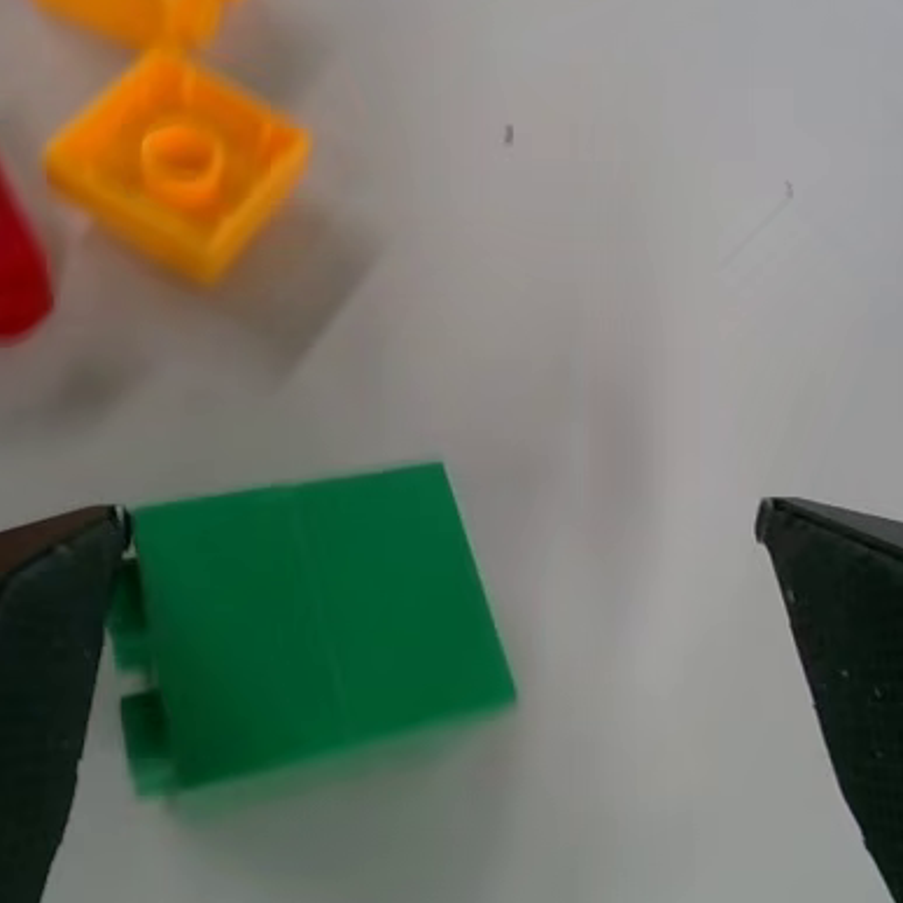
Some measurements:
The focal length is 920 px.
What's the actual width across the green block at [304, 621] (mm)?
45 mm.

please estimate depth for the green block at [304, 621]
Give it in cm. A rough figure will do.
11 cm.

